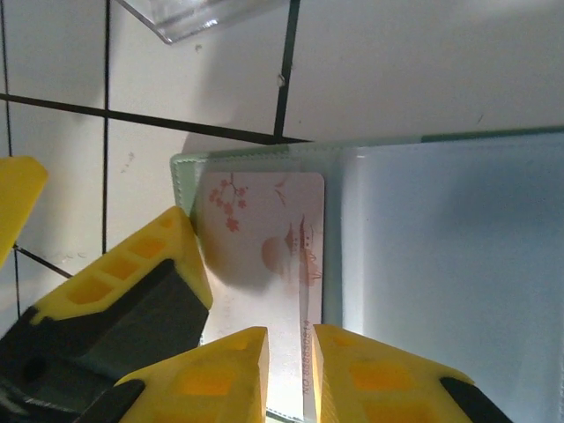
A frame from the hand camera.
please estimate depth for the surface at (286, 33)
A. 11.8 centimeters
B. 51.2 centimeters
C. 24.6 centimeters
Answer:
A.
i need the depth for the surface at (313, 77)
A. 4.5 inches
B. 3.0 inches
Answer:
A.
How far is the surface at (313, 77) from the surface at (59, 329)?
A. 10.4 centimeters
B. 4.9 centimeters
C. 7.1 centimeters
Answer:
A.
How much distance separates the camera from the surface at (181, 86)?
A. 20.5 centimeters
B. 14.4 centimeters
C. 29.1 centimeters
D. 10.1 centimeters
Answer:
B.
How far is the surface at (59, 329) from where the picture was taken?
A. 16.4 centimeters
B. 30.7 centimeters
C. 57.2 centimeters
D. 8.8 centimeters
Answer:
D.
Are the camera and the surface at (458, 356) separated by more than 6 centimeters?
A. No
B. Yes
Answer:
B.
